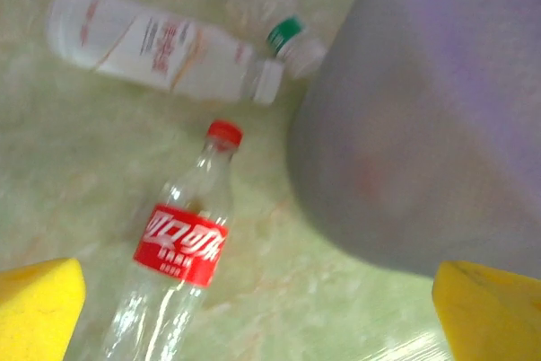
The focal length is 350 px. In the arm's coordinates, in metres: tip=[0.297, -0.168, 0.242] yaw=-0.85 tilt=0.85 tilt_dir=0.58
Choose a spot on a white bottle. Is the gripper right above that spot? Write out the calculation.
White bottle: pixel (161, 46)
Where the gripper would land: (220, 261)
Gap right in the image ~ -0.058 m
Gap up in the image ~ 0.166 m
Image right, in the arm's axes = (cos(yaw), sin(yaw)) = (cos(-0.85), sin(-0.85)) = (0.660, -0.751)
Image up, in the arm's axes = (-sin(yaw), cos(yaw)) = (0.751, 0.660)
Move = gap right * image right + gap up * image up = -0.058 * (0.660, -0.751) + 0.166 * (0.751, 0.660) = (0.086, 0.153) m
New position = tip + move = (0.297, -0.168) + (0.086, 0.153) = (0.383, -0.015) m
Distance to move = sqrt(0.086**2 + 0.153**2) = 0.176 m
Lined up (within 0.02 m)? 0.176 >= 0.02, so no
